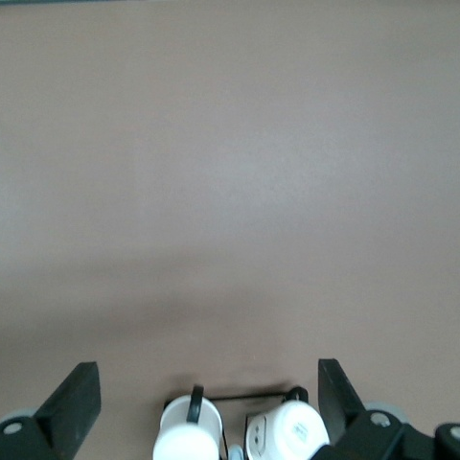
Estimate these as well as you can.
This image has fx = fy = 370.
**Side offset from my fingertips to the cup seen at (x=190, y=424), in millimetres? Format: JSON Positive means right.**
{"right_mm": -46}

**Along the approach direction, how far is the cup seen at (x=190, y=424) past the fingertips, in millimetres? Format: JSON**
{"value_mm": 310}

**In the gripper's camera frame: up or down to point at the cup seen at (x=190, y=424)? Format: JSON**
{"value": "down"}

